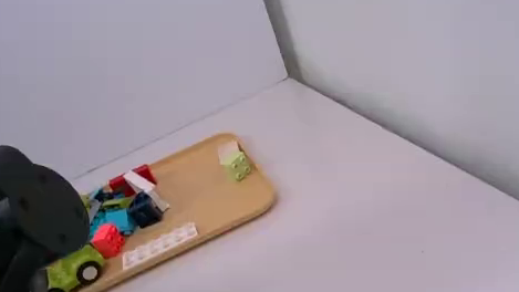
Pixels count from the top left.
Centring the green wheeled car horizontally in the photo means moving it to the right.
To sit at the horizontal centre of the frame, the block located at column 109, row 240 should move right.
